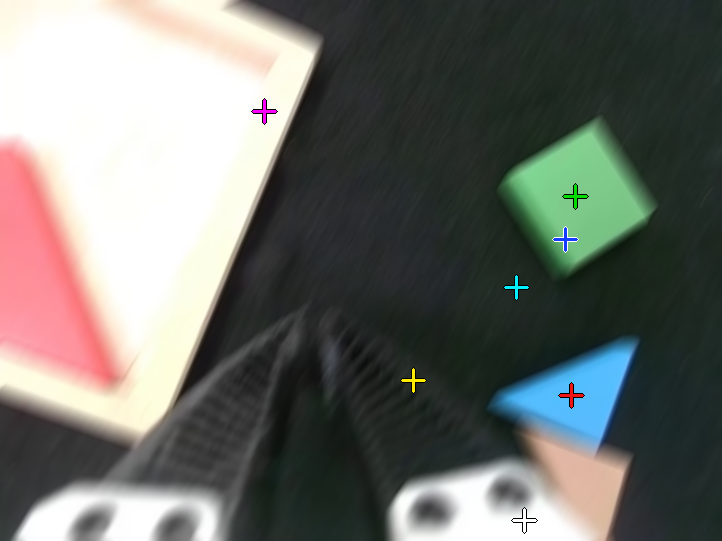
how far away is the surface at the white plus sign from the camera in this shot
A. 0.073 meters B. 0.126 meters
A
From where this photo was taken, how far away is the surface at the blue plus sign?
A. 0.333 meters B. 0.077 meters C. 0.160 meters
C
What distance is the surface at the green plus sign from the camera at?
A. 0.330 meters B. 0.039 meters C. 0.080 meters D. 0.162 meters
D
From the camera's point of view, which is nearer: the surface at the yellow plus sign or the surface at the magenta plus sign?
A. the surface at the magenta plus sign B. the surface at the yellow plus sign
B
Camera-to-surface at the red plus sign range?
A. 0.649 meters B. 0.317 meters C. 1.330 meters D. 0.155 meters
D
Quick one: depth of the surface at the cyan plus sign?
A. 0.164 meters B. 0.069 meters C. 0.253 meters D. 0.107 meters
A
